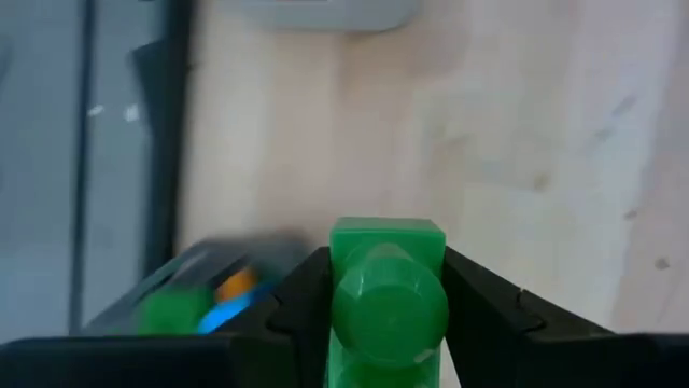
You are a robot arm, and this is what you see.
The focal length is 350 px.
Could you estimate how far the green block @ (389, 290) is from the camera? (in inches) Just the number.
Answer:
3
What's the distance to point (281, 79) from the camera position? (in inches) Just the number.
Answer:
10
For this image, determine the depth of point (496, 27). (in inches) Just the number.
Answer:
8
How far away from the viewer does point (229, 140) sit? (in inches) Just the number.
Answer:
10
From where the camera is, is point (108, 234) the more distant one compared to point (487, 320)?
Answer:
yes
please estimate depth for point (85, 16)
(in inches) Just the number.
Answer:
11
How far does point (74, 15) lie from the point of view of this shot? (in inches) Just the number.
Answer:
11
